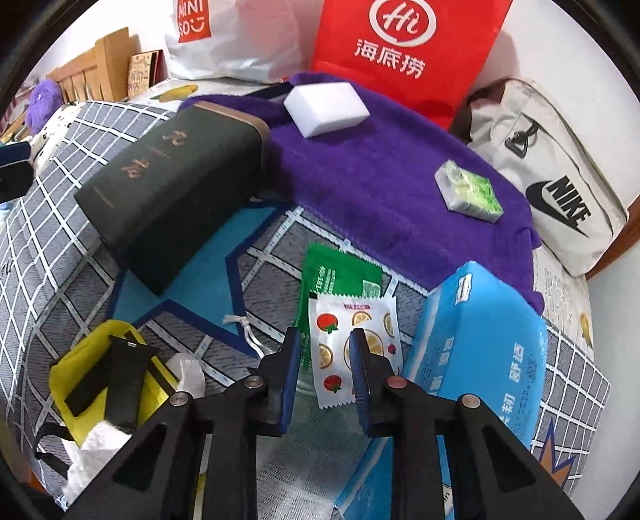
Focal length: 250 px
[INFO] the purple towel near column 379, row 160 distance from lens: 22.9 centimetres
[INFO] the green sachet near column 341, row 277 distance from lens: 15.7 centimetres
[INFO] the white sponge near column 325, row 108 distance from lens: 20.0 centimetres
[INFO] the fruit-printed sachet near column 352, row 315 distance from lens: 14.2 centimetres
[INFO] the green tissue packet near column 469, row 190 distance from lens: 20.8 centimetres
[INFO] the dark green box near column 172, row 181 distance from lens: 10.1 centimetres
